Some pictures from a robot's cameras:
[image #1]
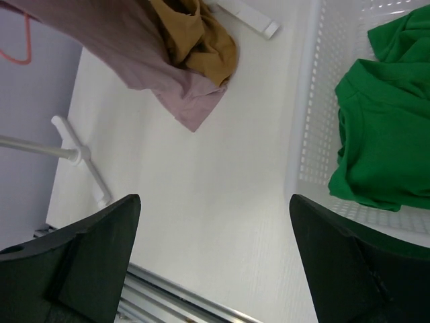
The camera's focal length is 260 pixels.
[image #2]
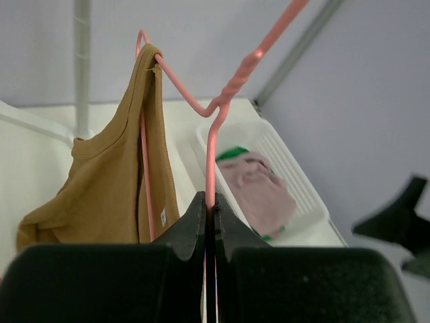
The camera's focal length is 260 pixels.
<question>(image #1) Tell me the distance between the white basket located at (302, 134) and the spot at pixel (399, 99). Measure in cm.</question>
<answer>Approx. 12.4 cm</answer>
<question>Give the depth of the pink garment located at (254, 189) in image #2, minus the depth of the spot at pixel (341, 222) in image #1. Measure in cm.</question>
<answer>49.1 cm</answer>
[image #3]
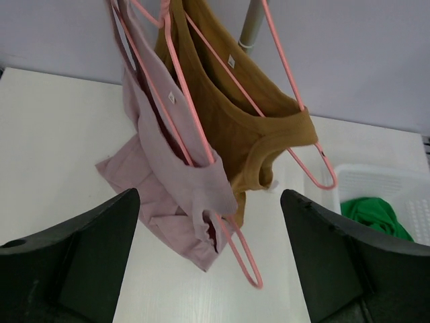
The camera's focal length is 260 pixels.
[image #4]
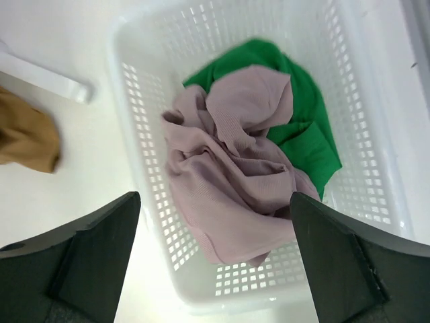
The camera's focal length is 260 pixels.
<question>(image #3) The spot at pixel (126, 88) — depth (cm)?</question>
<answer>Approx. 44.1 cm</answer>
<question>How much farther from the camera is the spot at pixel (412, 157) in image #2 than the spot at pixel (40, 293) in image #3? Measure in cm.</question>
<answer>61.1 cm</answer>
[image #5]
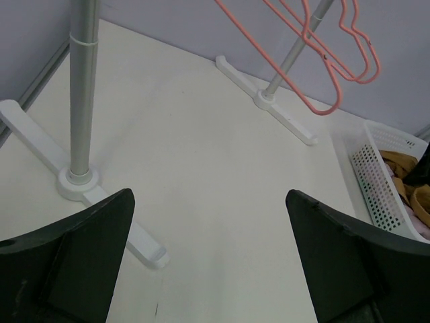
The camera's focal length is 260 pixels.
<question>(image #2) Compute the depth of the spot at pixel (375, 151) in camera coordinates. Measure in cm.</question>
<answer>Approx. 74.8 cm</answer>
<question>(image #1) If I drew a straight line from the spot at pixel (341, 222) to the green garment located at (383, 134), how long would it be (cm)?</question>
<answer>Approx. 26.8 cm</answer>
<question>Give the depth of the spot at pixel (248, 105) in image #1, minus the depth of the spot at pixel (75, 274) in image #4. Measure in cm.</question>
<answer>39.8 cm</answer>
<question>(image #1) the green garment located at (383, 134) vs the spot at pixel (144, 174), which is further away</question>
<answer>The spot at pixel (144, 174)</answer>
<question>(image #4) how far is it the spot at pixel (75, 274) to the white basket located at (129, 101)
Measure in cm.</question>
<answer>Approx. 24.4 cm</answer>
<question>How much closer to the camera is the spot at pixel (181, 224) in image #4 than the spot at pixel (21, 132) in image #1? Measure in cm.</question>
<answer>41.0 cm</answer>
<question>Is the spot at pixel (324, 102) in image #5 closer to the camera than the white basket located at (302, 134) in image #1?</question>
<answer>No</answer>
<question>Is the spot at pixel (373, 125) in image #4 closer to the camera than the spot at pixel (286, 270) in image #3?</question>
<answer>Yes</answer>
